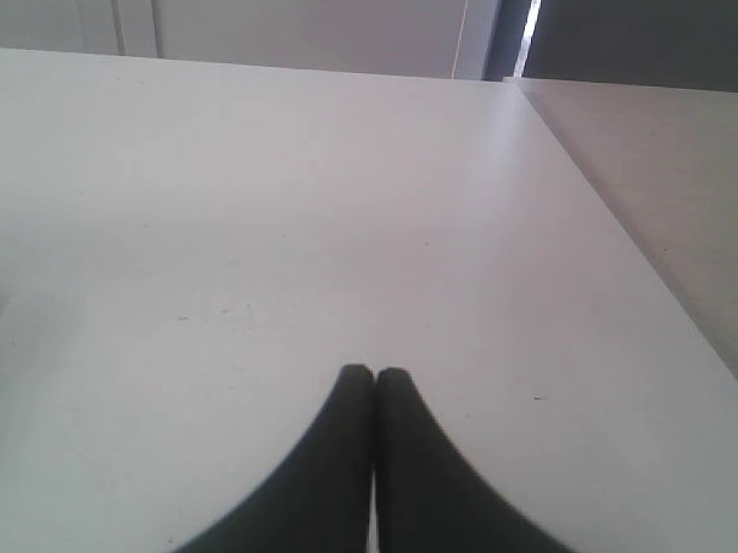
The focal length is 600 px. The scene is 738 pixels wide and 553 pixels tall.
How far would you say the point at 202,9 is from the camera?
104.5 centimetres

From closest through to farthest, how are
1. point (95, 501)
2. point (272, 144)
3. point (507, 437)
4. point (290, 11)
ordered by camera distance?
point (95, 501) → point (507, 437) → point (272, 144) → point (290, 11)

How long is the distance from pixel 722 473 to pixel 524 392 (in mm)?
103

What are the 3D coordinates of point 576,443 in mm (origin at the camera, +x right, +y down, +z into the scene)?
(107, 86, 314)

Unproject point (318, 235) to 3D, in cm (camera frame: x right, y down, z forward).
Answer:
(-3.8, -3.0, 44.6)

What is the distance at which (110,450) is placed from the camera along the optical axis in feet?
0.978

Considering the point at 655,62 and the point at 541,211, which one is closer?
the point at 541,211

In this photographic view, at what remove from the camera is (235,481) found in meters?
0.285

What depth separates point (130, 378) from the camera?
1.089ft

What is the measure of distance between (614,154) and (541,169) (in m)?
0.105

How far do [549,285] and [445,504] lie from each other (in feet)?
1.194

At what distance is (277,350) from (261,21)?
34.28 inches

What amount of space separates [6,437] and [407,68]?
0.945m

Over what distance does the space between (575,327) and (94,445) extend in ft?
0.932

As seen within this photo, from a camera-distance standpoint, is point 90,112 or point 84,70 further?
point 84,70

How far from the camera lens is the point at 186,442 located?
30.2cm

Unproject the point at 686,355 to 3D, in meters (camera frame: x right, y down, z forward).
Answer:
(0.196, 0.048, 0.375)

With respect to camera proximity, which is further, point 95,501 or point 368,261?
point 368,261

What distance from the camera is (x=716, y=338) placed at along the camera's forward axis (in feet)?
1.297

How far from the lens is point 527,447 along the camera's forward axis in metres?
0.309

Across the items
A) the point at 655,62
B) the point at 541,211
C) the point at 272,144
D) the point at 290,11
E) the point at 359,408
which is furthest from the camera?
the point at 290,11

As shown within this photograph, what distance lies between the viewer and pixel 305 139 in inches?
22.45

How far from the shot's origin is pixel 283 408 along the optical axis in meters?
0.320
